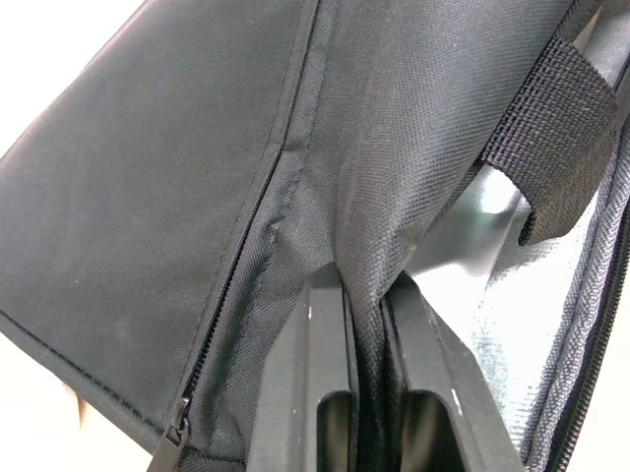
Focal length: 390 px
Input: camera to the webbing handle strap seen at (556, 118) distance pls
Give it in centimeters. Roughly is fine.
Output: 8
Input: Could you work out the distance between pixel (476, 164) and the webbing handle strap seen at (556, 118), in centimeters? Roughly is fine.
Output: 2
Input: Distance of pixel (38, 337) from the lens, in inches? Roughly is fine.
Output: 6
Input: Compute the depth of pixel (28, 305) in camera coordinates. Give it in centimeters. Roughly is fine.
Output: 17
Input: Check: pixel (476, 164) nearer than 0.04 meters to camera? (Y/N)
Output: N
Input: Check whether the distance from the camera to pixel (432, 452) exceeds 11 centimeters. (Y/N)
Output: N
